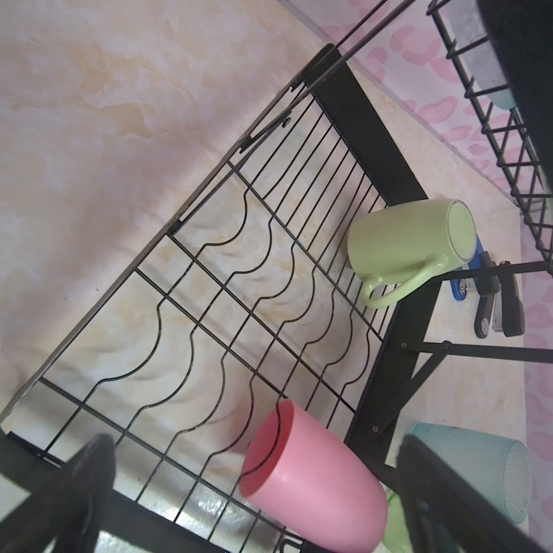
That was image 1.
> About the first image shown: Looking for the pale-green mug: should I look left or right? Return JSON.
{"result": "right"}
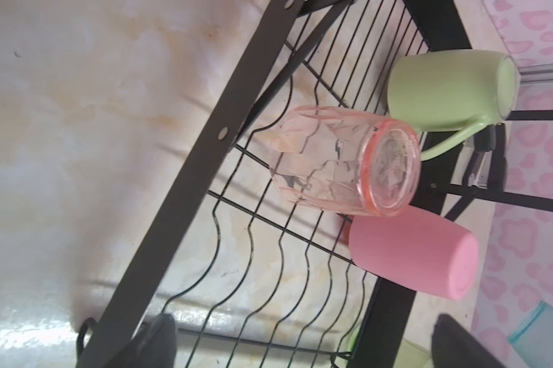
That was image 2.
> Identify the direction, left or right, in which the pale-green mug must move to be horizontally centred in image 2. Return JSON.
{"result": "left"}
